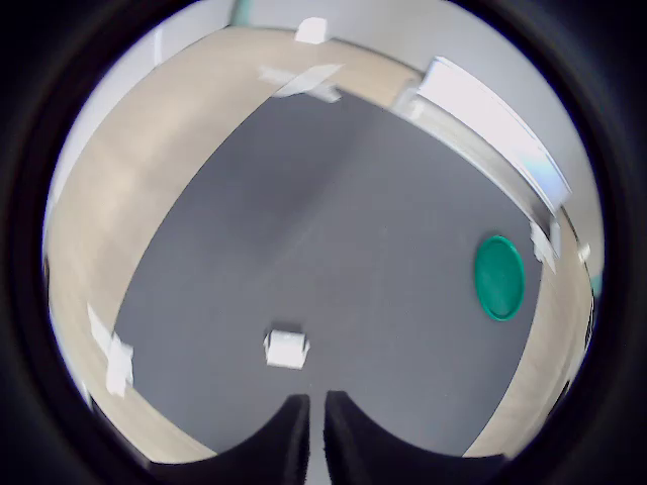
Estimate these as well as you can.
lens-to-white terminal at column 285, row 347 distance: 17.9 centimetres.
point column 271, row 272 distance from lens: 20.4 centimetres.
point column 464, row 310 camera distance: 21.8 centimetres.
